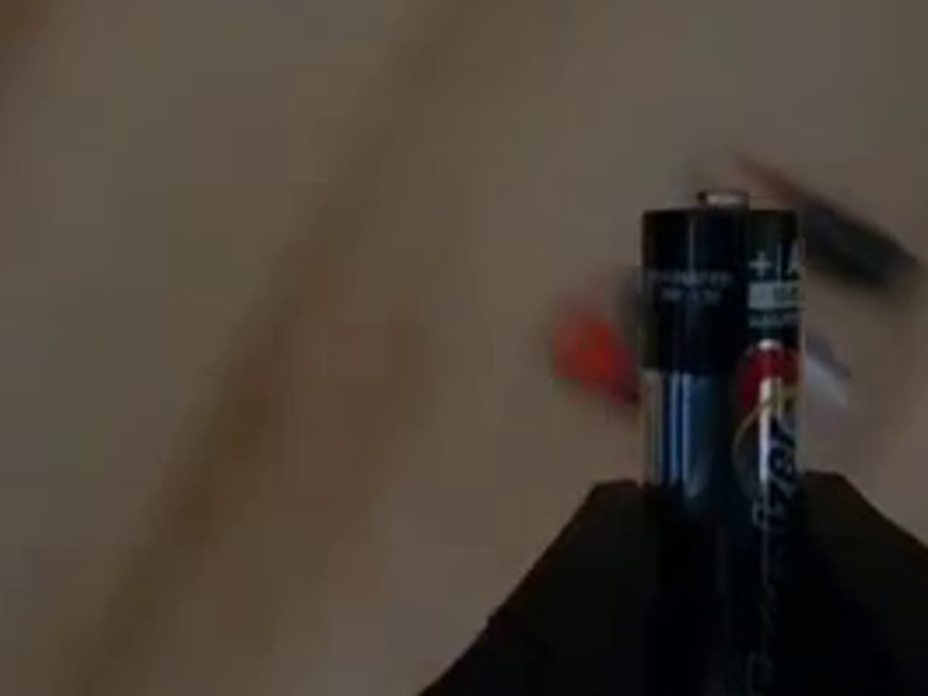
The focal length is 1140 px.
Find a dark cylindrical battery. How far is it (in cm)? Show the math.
Position in the image: (723, 253)
Edges: (646, 475), (800, 475)
Size in pixels = 800 - 646 = 154 px
Real size ~ 1.3 cm
Depth = focal length * real size / size in pixels = 1140 * 1.3 / 154 = 9.6 cm
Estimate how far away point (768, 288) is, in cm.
9.2
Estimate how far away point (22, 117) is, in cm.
23.6
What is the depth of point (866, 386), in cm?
26.2
